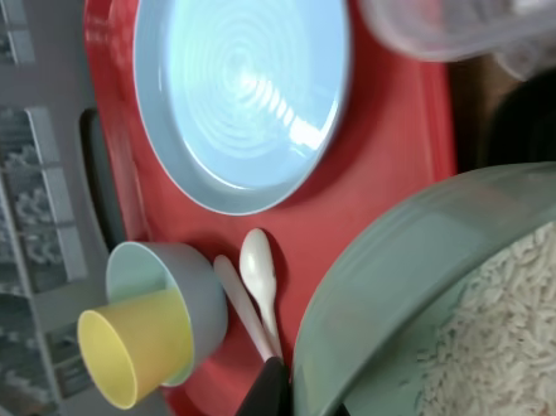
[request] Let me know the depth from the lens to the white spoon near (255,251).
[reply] Around 0.286 m
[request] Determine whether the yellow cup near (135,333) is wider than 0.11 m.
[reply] No
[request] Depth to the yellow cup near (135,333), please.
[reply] Around 0.273 m
